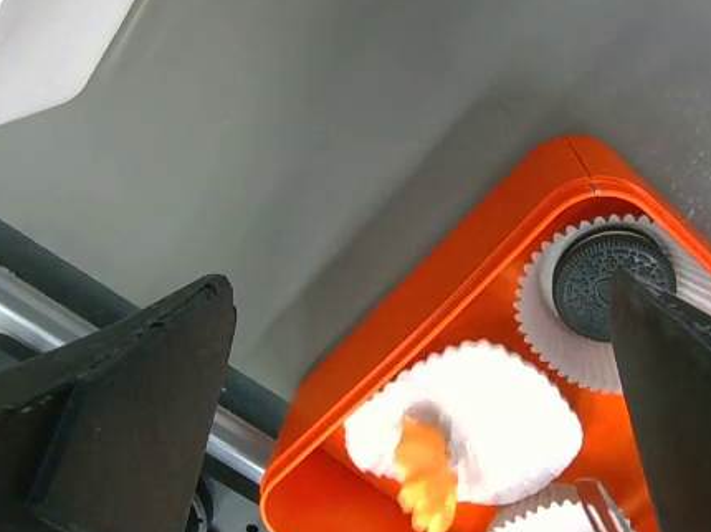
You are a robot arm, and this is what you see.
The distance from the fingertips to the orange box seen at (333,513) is 0.166 meters.
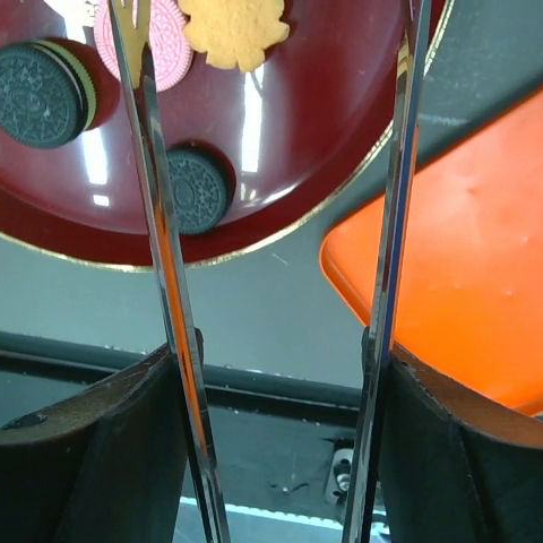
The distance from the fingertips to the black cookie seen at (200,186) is 0.106 meters.
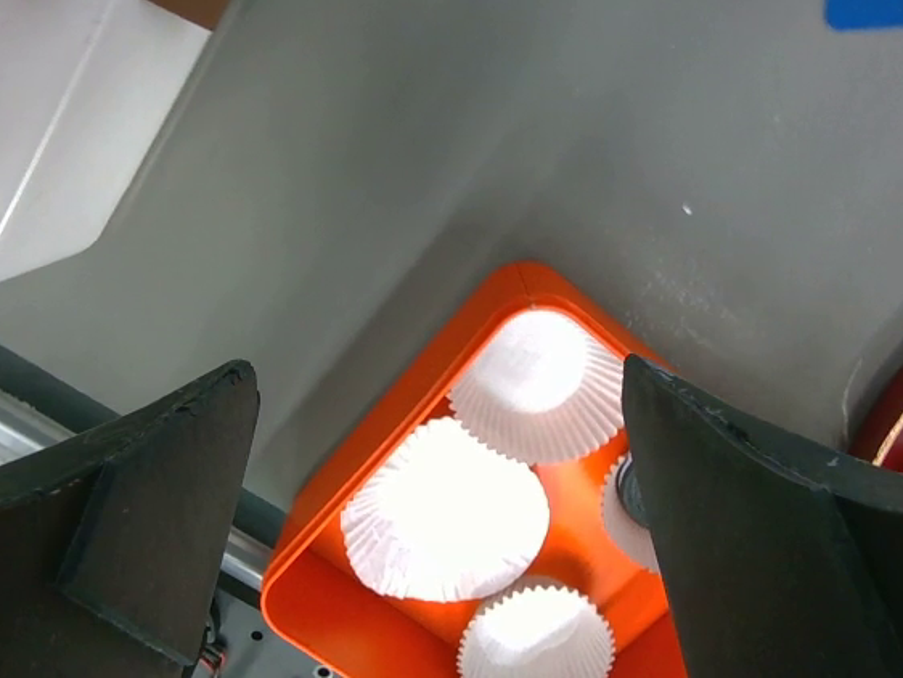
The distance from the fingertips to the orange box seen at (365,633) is 0.203 meters.
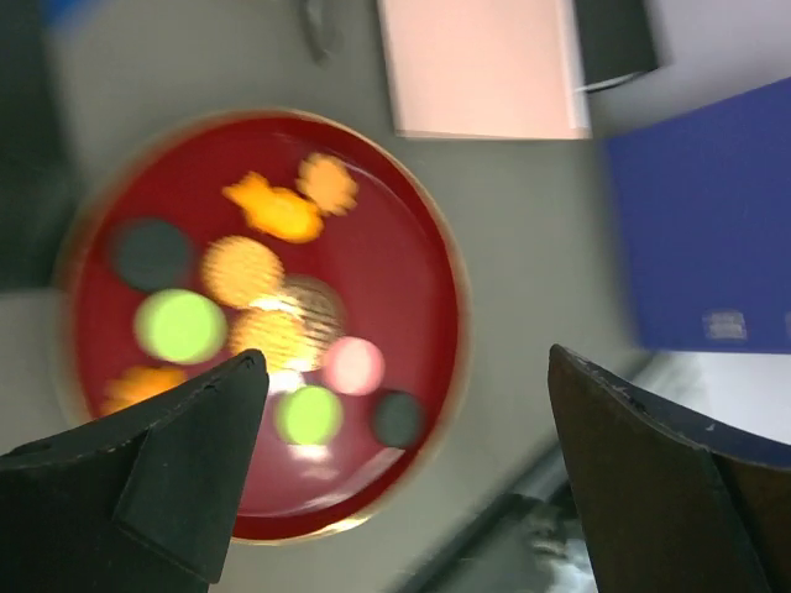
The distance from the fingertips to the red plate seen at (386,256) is 0.271 meters.
